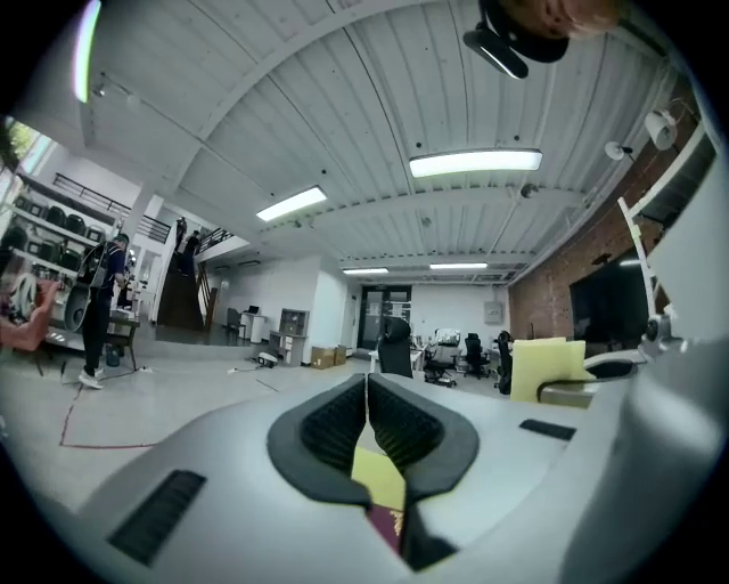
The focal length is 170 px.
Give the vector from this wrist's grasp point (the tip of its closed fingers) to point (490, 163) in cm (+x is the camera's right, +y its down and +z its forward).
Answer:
(106.1, -112.8, 94.6)

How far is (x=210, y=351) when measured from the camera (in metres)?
2.46

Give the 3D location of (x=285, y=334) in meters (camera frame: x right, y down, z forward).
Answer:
(-1.753, 0.993, 3.549)

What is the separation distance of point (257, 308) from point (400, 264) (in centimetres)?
403.1

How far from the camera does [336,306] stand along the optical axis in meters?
4.67

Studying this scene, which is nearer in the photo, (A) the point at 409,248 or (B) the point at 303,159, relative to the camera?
(B) the point at 303,159

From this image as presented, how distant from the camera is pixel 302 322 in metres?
3.78

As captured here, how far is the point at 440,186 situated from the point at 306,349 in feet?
12.83

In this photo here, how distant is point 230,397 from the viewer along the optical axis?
4.967 feet

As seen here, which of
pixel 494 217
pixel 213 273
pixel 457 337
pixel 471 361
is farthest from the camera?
pixel 213 273

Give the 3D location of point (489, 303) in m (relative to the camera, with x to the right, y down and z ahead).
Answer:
(3.606, 0.398, 4.296)

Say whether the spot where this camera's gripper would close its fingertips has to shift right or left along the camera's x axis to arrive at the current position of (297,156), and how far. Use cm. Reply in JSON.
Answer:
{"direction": "left", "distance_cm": 77.0}

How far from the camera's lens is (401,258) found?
4.07m

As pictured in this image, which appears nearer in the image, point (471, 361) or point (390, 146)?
point (390, 146)

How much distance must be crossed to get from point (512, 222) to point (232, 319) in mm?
6106

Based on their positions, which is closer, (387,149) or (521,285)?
(387,149)

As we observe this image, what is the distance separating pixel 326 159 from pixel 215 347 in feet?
12.01

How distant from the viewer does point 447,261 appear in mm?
3617

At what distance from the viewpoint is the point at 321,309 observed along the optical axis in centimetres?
411.5

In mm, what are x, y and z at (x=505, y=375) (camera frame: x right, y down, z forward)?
(1851, 1127, 1734)

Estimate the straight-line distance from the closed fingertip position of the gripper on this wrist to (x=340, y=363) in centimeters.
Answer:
461.4

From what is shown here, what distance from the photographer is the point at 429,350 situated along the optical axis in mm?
3790

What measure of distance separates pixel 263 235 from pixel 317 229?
4.115 feet

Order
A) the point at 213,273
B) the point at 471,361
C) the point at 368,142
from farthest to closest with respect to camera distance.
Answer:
the point at 213,273
the point at 471,361
the point at 368,142

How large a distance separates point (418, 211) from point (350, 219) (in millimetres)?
1059

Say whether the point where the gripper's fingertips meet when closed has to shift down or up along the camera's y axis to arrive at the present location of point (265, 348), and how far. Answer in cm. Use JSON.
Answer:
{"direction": "down", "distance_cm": 132.6}

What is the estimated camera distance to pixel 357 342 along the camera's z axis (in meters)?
5.49
